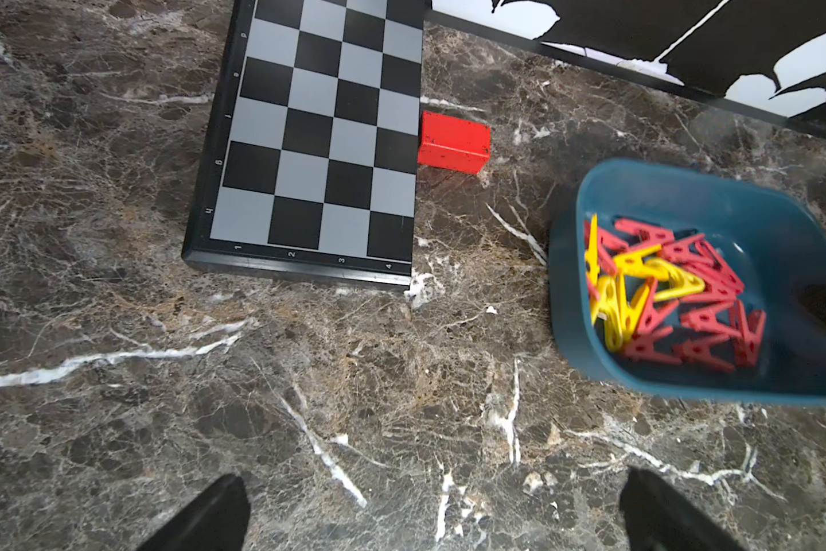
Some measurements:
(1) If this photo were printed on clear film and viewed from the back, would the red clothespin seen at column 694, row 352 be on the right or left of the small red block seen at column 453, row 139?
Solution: Left.
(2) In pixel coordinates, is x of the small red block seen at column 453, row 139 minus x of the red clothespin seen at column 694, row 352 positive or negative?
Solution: Negative.
